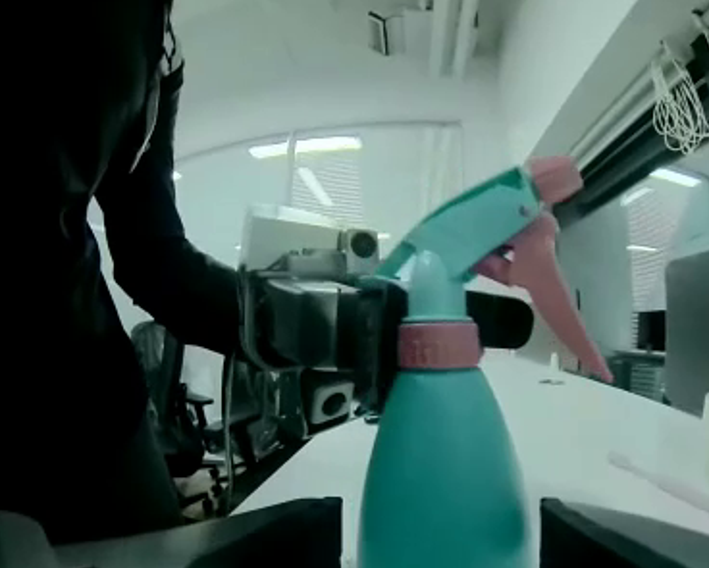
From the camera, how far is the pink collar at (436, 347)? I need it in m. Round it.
Looks like 0.08 metres.
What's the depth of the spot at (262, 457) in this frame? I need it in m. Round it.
About 1.04 metres from the camera.
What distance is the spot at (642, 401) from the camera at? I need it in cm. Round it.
About 33 centimetres from the camera.
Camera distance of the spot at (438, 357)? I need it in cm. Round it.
Close to 8 centimetres.
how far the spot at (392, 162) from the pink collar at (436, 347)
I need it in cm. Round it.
~211 centimetres
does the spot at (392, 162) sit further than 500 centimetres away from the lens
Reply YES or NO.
NO.
